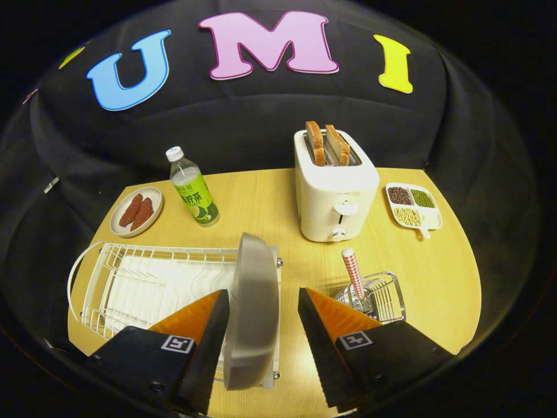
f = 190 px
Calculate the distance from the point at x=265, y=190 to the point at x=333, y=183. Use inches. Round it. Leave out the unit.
10
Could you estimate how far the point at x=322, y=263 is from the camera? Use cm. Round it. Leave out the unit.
33
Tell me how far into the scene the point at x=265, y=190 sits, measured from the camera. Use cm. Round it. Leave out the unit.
48
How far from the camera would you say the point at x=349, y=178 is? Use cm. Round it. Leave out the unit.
25
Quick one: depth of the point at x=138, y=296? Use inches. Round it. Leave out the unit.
11
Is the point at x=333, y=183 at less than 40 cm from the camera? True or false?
True
